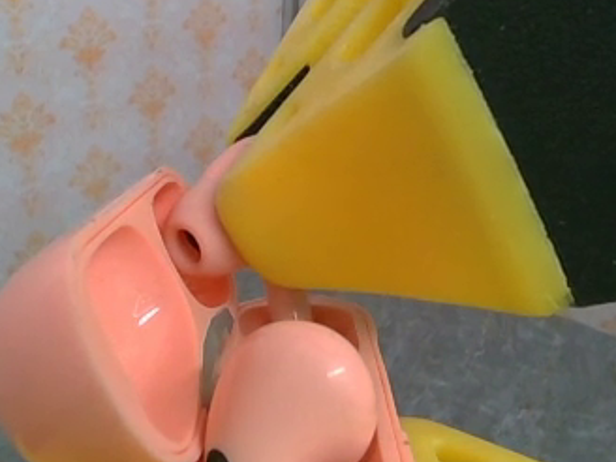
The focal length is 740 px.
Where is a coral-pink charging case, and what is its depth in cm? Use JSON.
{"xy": [94, 331], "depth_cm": 5.3}
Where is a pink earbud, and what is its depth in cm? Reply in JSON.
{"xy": [290, 427], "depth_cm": 6.0}
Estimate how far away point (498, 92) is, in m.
0.069
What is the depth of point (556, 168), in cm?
7.2
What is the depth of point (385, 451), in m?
0.064
